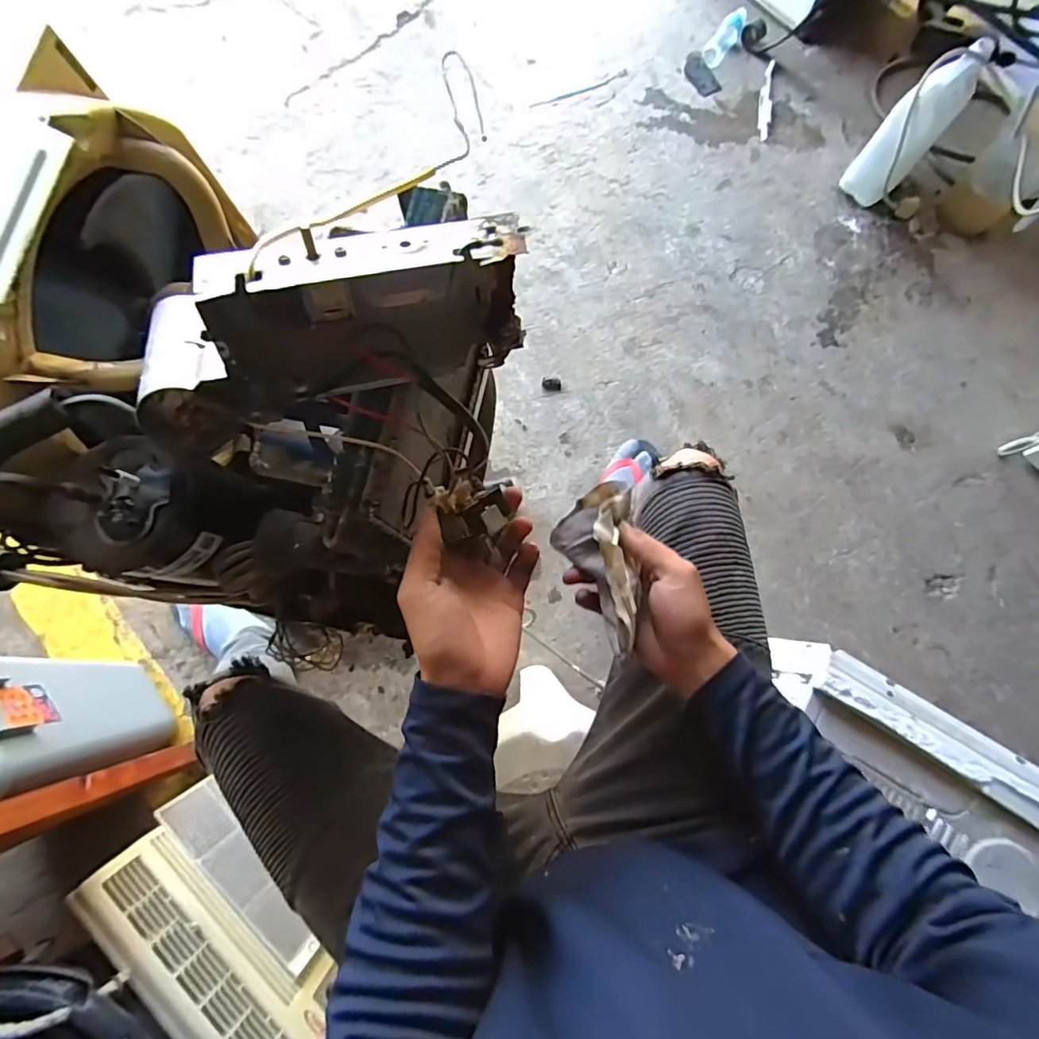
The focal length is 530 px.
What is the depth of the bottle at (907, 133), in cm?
118.3
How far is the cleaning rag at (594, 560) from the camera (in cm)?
45.7
